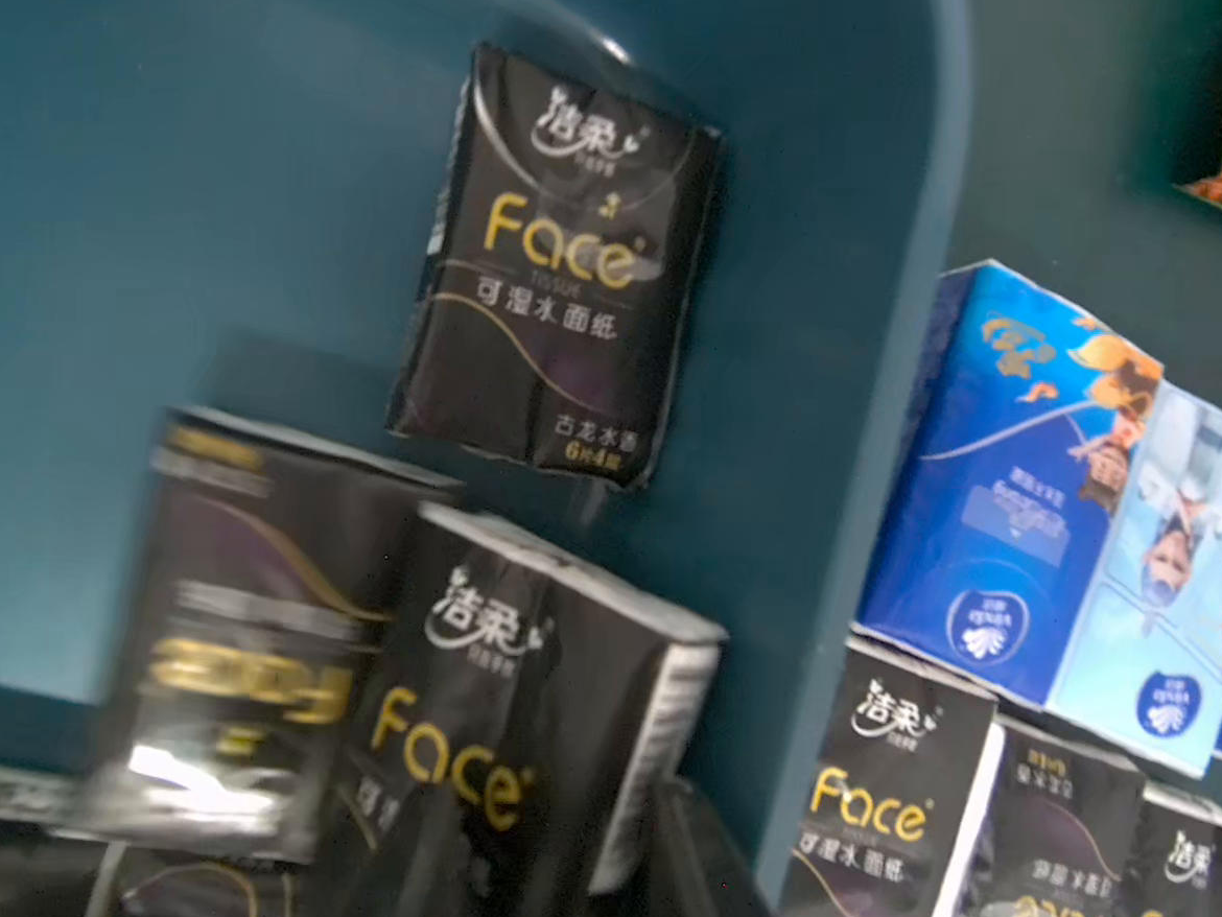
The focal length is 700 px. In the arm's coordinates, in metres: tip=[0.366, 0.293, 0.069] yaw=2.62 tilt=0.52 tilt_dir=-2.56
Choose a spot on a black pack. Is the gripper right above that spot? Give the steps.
Black pack: pixel (568, 222)
Going straight down, the gripper lands at: (530, 839)
Offset right in the picture: about 0.014 m
Offset up in the picture: about 0.086 m
Picture right, in the arm's axes = (cos(yaw), sin(yaw)) = (cos(2.62), sin(2.62)) = (-0.867, 0.498)
Picture up, in the arm's axes = (-sin(yaw), cos(yaw)) = (-0.498, -0.867)
Move = offset right * picture right + offset up * picture up = 0.014 * (-0.867, 0.498) + 0.086 * (-0.498, -0.867) = (-0.055, -0.068) m
Target = tip + move = (0.366, 0.293) + (-0.055, -0.068) = (0.311, 0.225) m
Length of the move = sqrt((-0.055)^2 + (-0.068)^2) = 0.087 m
Lined up (within 0.02 m)? 0.087 >= 0.02, so no
